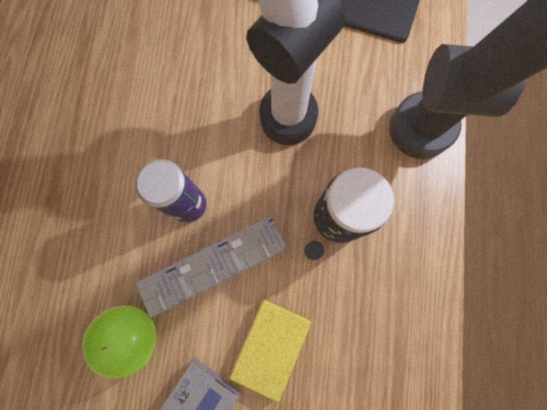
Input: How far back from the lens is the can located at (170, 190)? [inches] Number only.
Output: 15
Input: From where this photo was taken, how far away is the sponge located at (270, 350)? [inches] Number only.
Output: 18
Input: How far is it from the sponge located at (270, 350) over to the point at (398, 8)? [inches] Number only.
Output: 21
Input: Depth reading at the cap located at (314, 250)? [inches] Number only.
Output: 19
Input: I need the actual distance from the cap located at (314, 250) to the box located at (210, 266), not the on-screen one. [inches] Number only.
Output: 5
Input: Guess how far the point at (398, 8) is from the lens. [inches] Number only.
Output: 22
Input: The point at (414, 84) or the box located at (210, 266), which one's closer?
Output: box located at (210, 266)
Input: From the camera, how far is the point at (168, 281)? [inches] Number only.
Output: 18
